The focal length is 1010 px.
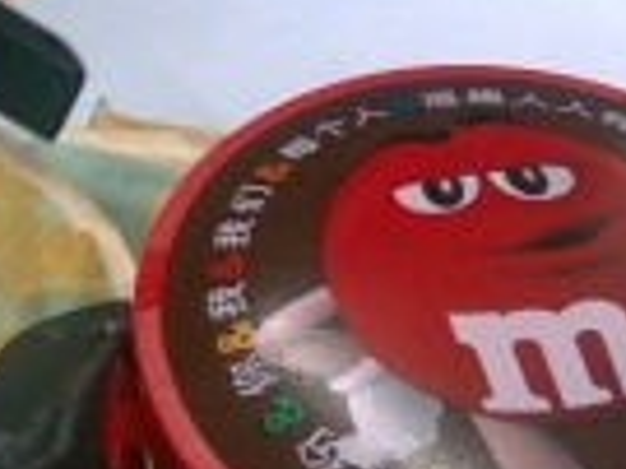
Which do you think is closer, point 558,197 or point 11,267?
point 558,197

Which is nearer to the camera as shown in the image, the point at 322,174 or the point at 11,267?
the point at 322,174

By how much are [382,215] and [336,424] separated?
0.071 ft

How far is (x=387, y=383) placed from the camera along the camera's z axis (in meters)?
0.076

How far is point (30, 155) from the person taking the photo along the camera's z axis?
0.262m

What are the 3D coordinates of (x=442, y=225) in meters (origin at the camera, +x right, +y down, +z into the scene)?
(0.011, -0.001, 0.087)

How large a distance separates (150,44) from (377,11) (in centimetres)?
9.1

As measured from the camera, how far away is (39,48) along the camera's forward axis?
240mm

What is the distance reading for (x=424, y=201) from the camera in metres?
0.089

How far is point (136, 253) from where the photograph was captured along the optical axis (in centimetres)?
26.8

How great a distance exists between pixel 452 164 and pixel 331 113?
0.51 inches

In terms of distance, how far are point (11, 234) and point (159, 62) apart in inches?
6.50

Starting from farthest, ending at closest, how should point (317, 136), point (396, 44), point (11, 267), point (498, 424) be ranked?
point (396, 44), point (11, 267), point (317, 136), point (498, 424)

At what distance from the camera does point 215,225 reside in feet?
0.286

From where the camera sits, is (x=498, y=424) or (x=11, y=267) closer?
(x=498, y=424)

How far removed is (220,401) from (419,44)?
0.331m

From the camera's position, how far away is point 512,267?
84 mm

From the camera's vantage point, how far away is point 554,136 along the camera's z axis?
9.5cm

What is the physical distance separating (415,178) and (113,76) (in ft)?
1.059

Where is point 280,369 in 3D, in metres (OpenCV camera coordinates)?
(-0.002, 0.010, 0.077)

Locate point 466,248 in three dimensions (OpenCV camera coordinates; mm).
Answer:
(13, 1, 85)

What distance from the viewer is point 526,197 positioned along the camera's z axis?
8.9 centimetres

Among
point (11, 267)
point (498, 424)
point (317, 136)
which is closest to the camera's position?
point (498, 424)
